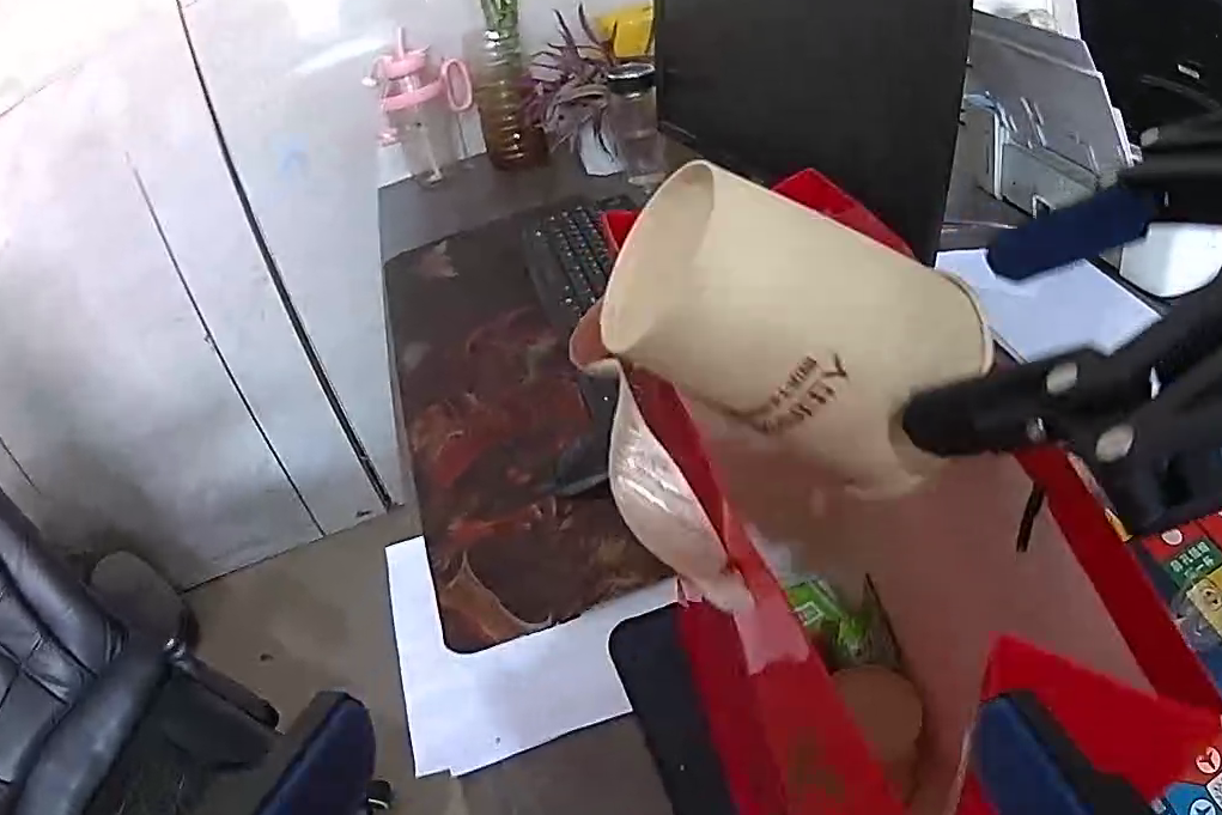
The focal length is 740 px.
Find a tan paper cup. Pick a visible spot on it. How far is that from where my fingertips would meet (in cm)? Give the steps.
Where the fingertips would meet: at (679, 676), depth ≈ 13.1 cm
Tan paper cup: at (774, 315), depth ≈ 16.3 cm
Forward = object depth - fingertip depth = 16.3 - 13.1 = 3.2 cm
Right of the fingertips ≈ 2.1 cm
Down from the fingertips ≈ -7.3 cm
Distance = sqrt(forward^2 + right^2 + down^2) = sqrt(3.2^2 + 2.1^2 + (-7.3)^2) = 8.2 cm
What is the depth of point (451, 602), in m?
0.51
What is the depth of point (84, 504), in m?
1.28
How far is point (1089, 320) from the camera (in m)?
0.66
